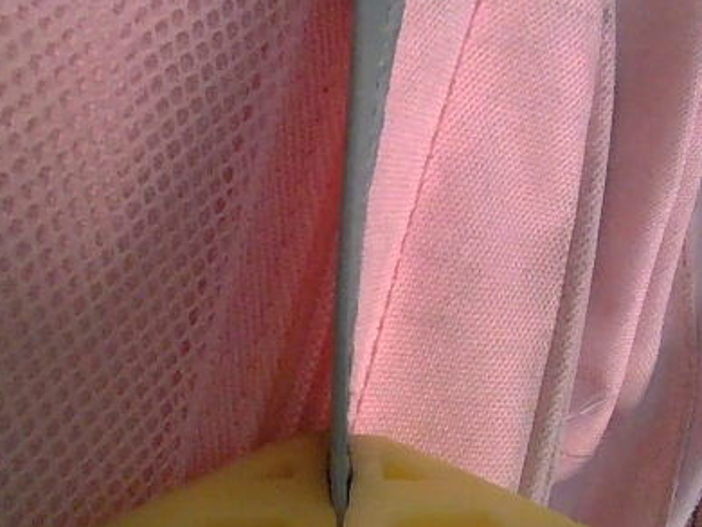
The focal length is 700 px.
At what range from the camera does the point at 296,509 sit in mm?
73

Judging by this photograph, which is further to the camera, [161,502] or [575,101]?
[575,101]

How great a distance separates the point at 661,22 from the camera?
0.13 metres

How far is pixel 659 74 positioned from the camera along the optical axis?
0.13 meters

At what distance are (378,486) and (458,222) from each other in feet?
0.15

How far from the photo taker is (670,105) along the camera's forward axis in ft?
0.44

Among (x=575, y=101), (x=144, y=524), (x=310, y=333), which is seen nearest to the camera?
(x=144, y=524)

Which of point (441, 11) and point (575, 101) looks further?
point (575, 101)

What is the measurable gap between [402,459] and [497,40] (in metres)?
0.07

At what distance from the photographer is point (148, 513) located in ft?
0.23

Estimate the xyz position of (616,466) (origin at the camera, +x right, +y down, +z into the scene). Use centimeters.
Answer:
(5.8, 4.5, 15.9)

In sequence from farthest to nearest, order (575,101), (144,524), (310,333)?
(575,101)
(310,333)
(144,524)

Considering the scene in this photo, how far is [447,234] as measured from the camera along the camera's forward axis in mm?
110

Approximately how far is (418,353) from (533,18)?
5.7 cm

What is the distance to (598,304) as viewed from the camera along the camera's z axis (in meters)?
0.14

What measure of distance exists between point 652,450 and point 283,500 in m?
0.11

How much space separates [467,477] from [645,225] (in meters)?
0.08

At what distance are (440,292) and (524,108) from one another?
1.31 inches

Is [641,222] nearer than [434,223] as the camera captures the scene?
No

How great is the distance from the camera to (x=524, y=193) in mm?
116

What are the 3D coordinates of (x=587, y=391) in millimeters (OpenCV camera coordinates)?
(47, 25, 142)

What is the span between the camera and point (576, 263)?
12.5cm

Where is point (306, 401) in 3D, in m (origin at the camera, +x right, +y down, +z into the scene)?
(-0.006, 0.018, 0.093)
